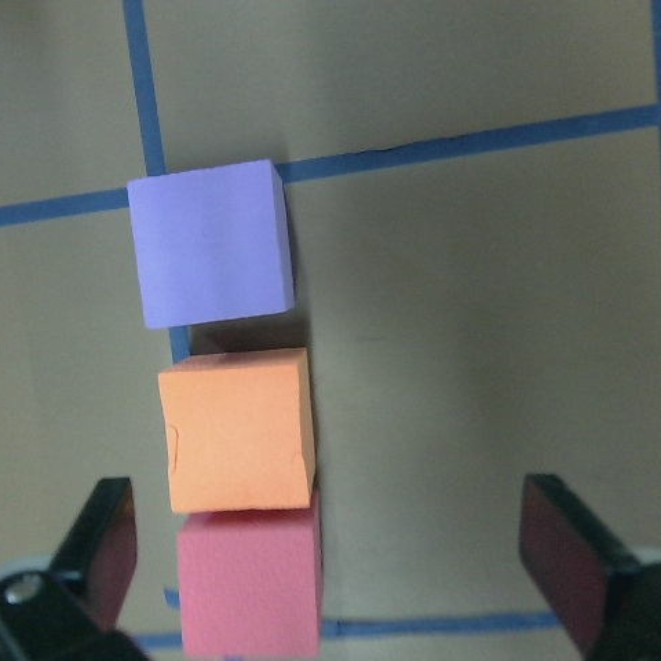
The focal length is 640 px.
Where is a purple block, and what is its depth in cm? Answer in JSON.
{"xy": [210, 227], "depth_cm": 26.8}
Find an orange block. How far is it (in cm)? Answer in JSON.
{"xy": [237, 413], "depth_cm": 27.3}
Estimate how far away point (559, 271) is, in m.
0.310
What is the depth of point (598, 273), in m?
0.308
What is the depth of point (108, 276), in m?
0.331
